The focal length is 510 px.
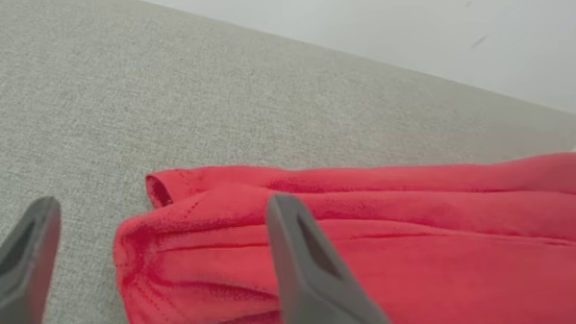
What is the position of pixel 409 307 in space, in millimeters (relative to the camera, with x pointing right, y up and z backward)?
(43, -53, -194)

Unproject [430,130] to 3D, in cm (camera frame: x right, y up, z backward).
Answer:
(8.9, 2.0, -36.1)

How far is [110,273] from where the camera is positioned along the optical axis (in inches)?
7.29

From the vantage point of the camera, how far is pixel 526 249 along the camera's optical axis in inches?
8.80

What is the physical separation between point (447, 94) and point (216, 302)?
0.308 metres

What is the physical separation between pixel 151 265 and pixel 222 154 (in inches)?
3.73

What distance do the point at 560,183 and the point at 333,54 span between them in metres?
0.211

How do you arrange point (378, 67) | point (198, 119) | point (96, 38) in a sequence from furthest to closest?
point (378, 67)
point (96, 38)
point (198, 119)

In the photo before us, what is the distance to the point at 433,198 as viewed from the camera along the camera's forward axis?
0.804 feet

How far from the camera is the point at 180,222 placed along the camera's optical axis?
0.184 meters

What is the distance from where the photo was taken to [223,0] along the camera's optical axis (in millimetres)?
618

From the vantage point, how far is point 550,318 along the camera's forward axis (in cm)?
20.5

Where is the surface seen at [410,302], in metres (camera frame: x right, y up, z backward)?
(0.043, -0.051, -0.196)

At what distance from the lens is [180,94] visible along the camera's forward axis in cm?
30.0

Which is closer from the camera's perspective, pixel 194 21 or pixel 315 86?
pixel 315 86

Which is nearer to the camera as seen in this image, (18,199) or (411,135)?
(18,199)

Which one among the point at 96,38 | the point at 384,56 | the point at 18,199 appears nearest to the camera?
the point at 18,199

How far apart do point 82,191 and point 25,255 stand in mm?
137

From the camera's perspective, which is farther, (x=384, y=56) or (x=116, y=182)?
(x=384, y=56)

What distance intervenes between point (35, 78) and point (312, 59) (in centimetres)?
22.0

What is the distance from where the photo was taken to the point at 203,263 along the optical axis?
180mm

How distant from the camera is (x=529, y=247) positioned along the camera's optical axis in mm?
225

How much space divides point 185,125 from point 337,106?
0.377 ft
